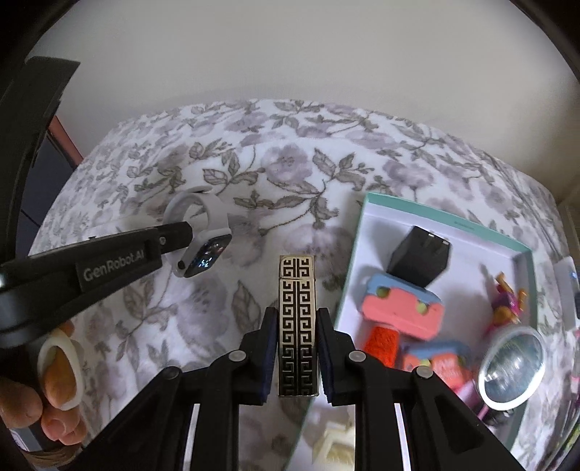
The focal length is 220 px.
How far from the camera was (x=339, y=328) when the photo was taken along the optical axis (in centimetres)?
17.7

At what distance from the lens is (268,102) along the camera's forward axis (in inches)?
13.90

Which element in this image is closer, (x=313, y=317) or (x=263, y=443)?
(x=313, y=317)

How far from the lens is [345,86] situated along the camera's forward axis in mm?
301

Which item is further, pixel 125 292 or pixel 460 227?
pixel 125 292

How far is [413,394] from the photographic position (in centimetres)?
6.1

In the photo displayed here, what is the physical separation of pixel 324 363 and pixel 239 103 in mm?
468

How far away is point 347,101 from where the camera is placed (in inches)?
12.70

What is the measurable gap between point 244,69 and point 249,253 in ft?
1.26

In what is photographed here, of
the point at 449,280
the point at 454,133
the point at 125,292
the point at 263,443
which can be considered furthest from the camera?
the point at 454,133

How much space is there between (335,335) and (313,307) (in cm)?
2.3

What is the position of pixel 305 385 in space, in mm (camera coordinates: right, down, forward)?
(6, 64, 97)

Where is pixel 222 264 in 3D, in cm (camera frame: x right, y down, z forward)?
(-7.2, 0.9, 21.6)

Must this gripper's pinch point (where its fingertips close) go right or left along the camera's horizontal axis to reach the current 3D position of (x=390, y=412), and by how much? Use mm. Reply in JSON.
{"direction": "right", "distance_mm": 27}

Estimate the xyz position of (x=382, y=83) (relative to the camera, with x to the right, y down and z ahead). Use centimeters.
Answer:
(15.0, -29.1, 27.3)

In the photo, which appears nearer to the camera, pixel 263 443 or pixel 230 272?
pixel 263 443

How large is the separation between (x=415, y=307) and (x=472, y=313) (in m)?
0.08

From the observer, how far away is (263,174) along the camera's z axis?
0.858 ft

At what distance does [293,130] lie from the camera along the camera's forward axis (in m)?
0.30

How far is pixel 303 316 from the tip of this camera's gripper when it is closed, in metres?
0.02

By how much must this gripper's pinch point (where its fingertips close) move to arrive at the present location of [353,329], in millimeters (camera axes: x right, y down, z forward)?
(48, 26, 47)

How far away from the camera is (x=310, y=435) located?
138 millimetres

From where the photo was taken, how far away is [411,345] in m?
0.15

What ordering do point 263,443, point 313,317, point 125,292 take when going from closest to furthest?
point 313,317 → point 263,443 → point 125,292

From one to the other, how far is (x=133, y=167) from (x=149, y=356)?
1.144 ft

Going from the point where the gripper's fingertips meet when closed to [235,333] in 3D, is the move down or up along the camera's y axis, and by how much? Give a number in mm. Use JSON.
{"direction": "down", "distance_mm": 33}

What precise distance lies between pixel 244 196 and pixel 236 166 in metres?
0.06
